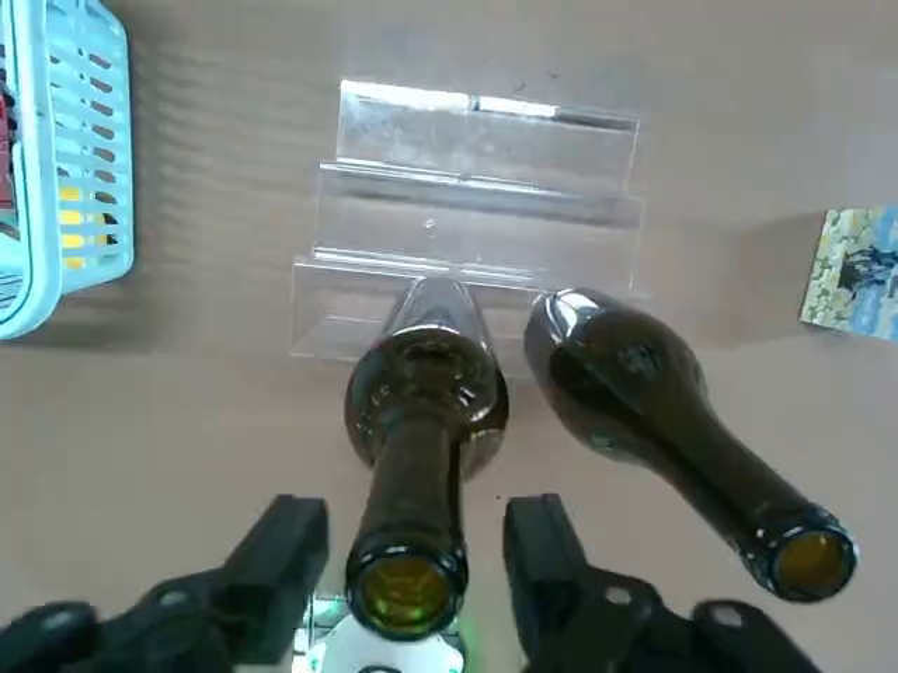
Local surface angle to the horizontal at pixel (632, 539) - 0 deg
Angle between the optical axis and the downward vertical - 11 deg
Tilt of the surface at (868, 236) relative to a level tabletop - 83 deg
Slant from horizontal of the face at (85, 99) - 82 deg
